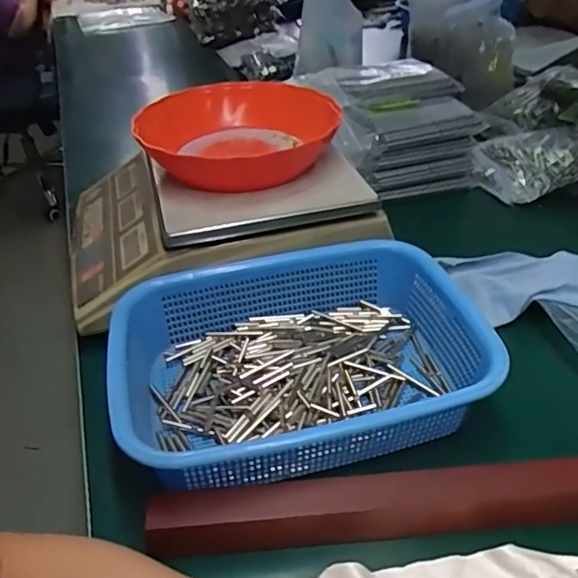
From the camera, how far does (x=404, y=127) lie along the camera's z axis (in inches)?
27.10

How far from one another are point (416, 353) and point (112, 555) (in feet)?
0.996

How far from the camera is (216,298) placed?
1.649 ft

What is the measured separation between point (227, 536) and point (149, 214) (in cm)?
32.5

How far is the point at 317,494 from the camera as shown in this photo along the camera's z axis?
344 mm

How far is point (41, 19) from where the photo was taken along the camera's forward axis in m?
1.687

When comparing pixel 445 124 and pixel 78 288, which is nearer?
pixel 78 288

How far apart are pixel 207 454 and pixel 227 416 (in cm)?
10.2

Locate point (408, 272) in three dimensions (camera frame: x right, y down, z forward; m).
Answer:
(0.116, -0.016, 0.524)

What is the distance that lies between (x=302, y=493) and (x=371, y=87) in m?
0.557

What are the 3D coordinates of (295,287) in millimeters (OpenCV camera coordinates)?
(6, -2, 521)

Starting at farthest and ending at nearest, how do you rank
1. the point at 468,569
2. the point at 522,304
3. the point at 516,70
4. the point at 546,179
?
the point at 516,70
the point at 546,179
the point at 522,304
the point at 468,569

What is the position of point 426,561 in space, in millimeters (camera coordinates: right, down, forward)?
(89, 176, 348)

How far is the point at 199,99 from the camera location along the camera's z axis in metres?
0.619

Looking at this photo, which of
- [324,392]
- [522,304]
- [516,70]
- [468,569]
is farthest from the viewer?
[516,70]

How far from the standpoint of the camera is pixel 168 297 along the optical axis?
0.484 metres

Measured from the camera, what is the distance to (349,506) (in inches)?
13.41

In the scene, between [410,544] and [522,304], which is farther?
[522,304]

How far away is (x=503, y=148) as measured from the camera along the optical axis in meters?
0.749

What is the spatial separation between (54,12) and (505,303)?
1741mm

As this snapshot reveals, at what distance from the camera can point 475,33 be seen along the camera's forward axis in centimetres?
89.9

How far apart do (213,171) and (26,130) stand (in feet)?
5.836

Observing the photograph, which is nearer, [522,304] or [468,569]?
[468,569]
